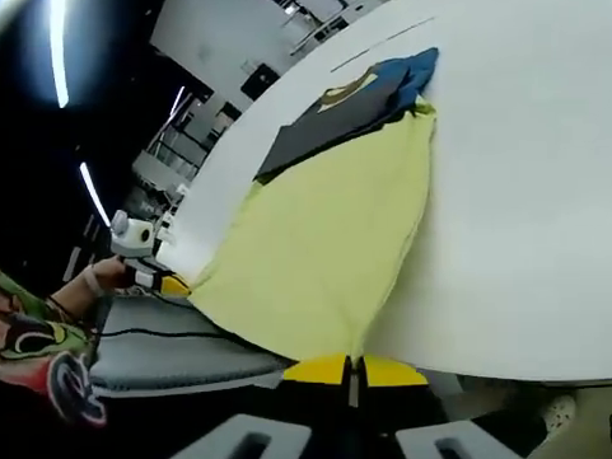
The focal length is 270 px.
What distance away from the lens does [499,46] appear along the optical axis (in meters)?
0.187

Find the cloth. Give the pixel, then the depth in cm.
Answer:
(321,242), 21.9 cm

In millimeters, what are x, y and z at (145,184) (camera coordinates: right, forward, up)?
(-3705, 5301, 990)

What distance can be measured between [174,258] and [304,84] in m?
0.720

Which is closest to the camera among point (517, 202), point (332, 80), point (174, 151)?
point (517, 202)

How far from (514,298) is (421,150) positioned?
0.139m

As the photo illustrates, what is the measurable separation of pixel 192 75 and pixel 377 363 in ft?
12.605

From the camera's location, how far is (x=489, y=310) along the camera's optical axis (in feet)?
0.355

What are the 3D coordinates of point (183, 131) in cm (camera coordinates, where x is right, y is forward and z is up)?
(-279.5, 528.5, 214.0)

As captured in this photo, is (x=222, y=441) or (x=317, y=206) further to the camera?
(x=317, y=206)

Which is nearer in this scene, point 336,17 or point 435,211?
point 435,211

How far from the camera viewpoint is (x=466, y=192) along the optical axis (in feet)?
0.502

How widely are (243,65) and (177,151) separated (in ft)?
12.366

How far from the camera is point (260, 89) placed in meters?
2.625

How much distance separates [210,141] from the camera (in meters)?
5.471

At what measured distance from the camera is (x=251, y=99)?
3.034 m

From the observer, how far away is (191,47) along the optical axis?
8.232 ft

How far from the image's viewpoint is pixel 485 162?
150 millimetres
